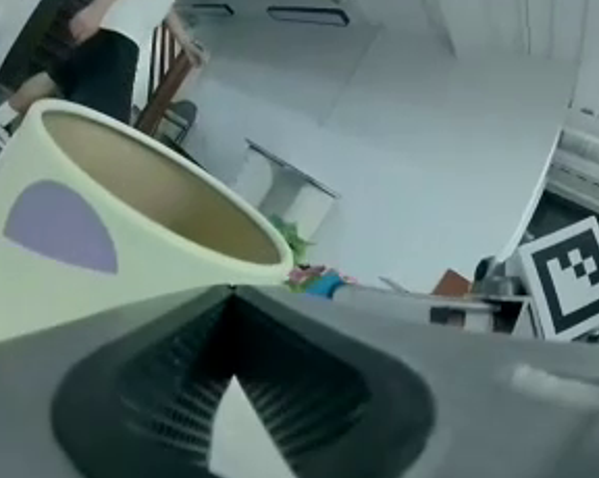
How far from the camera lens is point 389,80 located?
2639 mm

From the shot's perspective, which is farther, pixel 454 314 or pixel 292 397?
pixel 454 314

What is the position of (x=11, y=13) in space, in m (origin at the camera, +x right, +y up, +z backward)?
(-2.209, 1.600, -1.328)

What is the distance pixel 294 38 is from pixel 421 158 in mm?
2075

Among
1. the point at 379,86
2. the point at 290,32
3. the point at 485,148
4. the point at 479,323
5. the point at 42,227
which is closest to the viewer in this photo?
the point at 42,227

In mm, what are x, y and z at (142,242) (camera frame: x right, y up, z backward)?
(-51, -3, -99)

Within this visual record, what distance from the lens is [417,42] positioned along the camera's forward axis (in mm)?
2533

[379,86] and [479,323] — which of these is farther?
[379,86]

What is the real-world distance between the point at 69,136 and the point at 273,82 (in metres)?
3.51

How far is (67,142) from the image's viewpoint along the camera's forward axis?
167 mm

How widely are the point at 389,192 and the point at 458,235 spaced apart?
616 mm

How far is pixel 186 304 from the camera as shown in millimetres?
98

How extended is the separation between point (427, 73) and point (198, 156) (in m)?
2.69

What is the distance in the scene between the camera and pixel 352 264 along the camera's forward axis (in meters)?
2.65

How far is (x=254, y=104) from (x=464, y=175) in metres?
2.29

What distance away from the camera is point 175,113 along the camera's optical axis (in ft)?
11.92

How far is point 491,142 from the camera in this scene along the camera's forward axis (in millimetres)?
2244

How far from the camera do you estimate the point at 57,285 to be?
98 mm

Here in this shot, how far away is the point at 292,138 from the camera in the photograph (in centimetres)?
305.2

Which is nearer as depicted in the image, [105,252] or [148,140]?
[105,252]

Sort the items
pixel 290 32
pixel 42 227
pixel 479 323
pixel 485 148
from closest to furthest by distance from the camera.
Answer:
pixel 42 227
pixel 479 323
pixel 485 148
pixel 290 32

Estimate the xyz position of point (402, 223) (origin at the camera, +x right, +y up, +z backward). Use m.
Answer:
(0.796, 0.099, -2.509)

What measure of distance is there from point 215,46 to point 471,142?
3.55m
